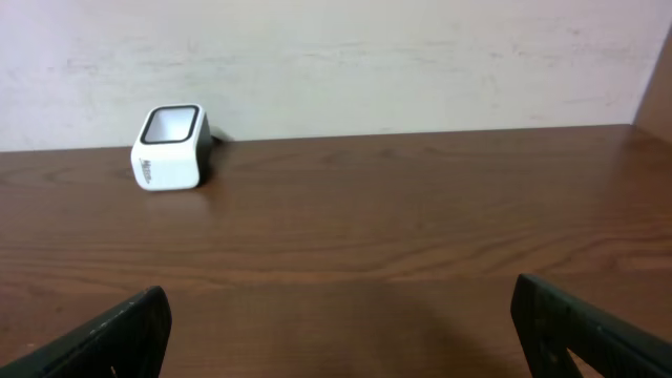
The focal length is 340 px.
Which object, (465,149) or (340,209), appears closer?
(340,209)

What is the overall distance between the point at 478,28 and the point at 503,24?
3.9cm

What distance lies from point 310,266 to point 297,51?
13.90 inches

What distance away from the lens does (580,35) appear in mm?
527

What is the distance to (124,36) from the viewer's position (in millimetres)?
520

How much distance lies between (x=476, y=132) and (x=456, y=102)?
69 mm

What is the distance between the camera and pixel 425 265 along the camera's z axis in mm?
332

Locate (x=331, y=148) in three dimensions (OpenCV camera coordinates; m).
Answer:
(-0.003, -0.065, 0.567)

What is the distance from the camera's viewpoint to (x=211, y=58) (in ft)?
1.765

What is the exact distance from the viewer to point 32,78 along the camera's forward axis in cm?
55.1

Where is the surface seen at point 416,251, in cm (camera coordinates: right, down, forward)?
(8.5, 6.5, 34.9)

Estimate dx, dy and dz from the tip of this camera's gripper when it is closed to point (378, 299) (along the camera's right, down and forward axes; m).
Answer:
(0.040, 0.063, 0.204)

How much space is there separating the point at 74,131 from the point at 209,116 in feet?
0.811

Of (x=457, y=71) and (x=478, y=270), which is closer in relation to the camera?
(x=478, y=270)

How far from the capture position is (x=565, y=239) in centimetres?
35.4

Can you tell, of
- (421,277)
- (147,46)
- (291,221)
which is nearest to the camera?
(421,277)

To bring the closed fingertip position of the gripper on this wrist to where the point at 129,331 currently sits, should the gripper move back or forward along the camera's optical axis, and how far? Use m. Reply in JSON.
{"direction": "back", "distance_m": 0.018}

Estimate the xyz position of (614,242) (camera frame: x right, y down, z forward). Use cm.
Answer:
(29.1, 5.6, 34.8)

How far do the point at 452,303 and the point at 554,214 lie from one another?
0.196 metres

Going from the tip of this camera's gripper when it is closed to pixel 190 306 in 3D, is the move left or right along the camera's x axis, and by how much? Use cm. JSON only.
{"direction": "left", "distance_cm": 12.7}

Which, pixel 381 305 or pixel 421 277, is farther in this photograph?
pixel 421 277

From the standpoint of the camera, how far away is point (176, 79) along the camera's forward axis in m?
0.554

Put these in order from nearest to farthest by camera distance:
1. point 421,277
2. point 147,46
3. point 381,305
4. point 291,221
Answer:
point 381,305 → point 421,277 → point 291,221 → point 147,46

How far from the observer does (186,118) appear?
1.612 ft

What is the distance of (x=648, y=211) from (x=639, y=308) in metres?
0.173

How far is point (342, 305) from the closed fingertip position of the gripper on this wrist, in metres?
0.212

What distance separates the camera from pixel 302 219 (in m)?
0.403
